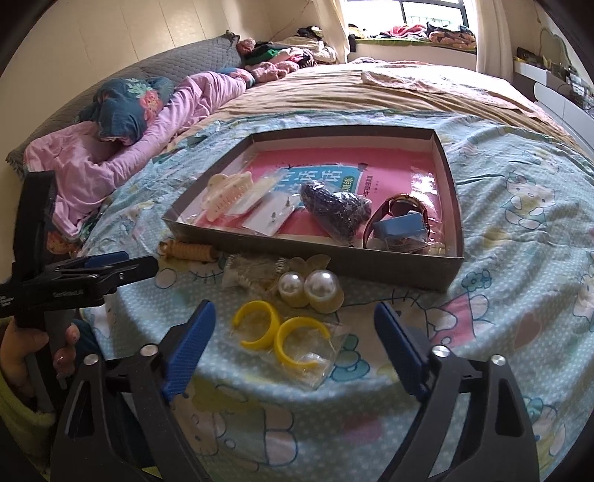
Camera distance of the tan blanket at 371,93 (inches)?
21.3 inches

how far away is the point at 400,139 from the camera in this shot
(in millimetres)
272 millimetres

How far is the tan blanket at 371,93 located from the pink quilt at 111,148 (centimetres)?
83.0 centimetres

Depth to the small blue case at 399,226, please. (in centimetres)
14.1 centimetres

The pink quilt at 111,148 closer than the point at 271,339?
No

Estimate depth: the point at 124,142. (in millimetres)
526 millimetres

